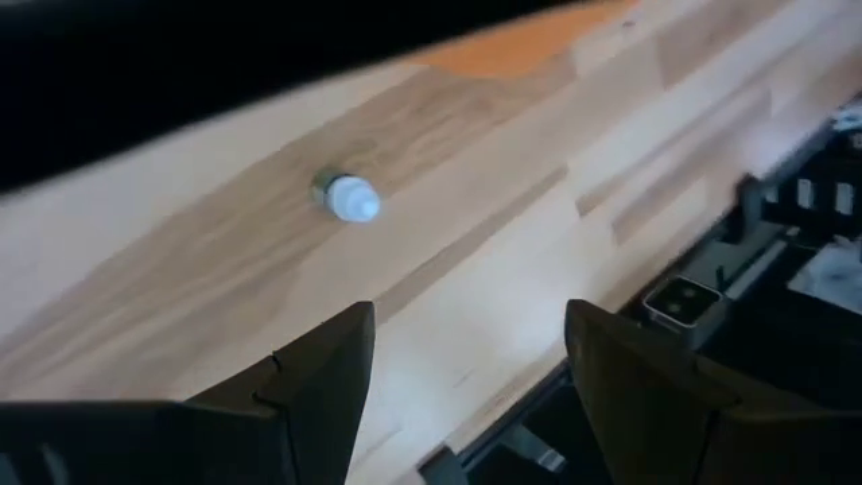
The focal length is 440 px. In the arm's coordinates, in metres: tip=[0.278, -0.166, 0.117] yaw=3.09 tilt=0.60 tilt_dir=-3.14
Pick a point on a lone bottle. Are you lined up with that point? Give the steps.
Lone bottle: pixel (348, 198)
Spot straight below the gripper: (309, 222)
Offset right in the picture ≈ 0.004 m
Offset up in the picture ≈ 0.016 m
Picture right, in the arm's axes = (cos(yaw), sin(yaw)) = (cos(3.09), sin(3.09)) = (-0.999, 0.052)
Picture up, in the arm's axes = (-sin(yaw), cos(yaw)) = (-0.052, -0.999)
Move = offset right × picture right + offset up × picture up = 0.004 × (-0.999, 0.052) + 0.016 × (-0.052, -0.999) = (-0.005, -0.016) m
Target = tip + move = (0.278, -0.166) + (-0.005, -0.016) = (0.273, -0.182) m
Distance to move = √((-0.005)² + (-0.016)²) = 0.017 m
Lined up (within 0.02 m)? 0.017 < 0.02, so yes
